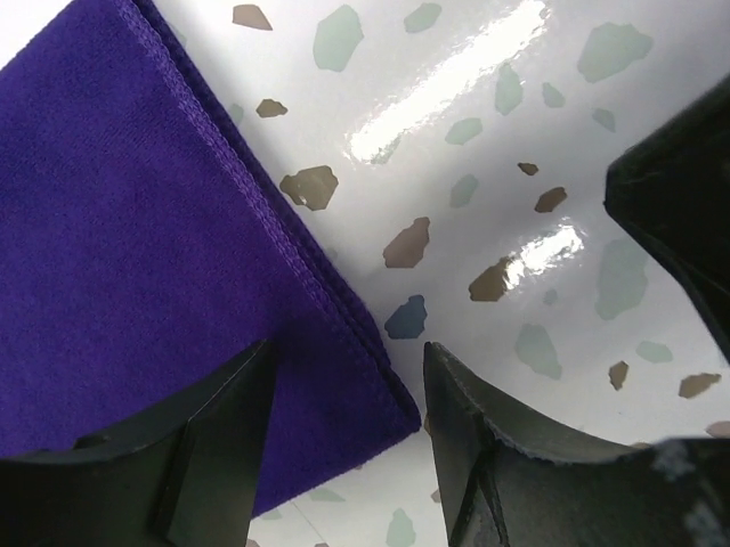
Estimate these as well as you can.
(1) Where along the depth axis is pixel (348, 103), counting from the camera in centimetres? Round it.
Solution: Pixel (348, 103) has a depth from the camera of 14 cm.
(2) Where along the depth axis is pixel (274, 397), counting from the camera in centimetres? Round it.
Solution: The camera is separated from pixel (274, 397) by 16 cm.
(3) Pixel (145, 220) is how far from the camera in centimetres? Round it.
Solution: Pixel (145, 220) is at a depth of 15 cm.
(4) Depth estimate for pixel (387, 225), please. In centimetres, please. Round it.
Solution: Looking through the camera, pixel (387, 225) is about 15 cm away.
